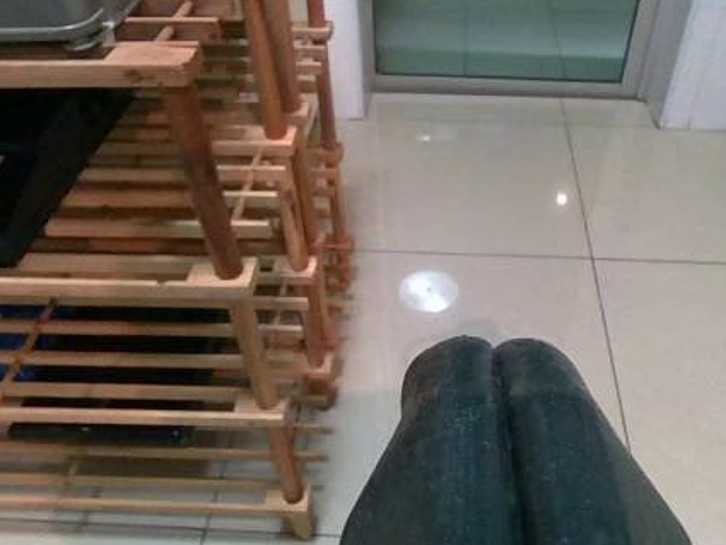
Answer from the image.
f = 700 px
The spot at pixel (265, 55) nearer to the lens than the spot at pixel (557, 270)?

yes

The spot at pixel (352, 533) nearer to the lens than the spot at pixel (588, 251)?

yes

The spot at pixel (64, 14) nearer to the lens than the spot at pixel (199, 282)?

yes

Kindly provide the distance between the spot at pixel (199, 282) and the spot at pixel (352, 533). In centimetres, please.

49.1 centimeters

